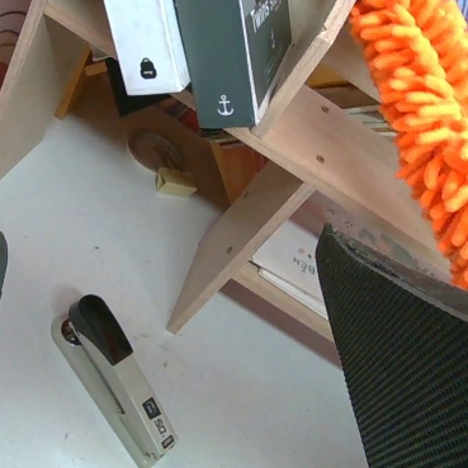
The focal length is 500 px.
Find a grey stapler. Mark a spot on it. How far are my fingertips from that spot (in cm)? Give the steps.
Where the fingertips would meet: at (160, 238), depth ≈ 14.9 cm
Grey stapler: at (88, 336), depth ≈ 43.0 cm
Ahead = object depth − fingertip depth = 43.0 − 14.9 = 28.1 cm
Right of the fingertips ≈ -6.6 cm
Down from the fingertips ≈ 11.9 cm
Straight-line distance = √(ahead² + right² + down²) = √(28.1² + (-6.6)² + 11.9²) = 31.2 cm
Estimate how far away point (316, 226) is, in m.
0.539
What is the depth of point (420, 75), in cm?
31.0
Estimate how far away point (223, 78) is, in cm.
31.8
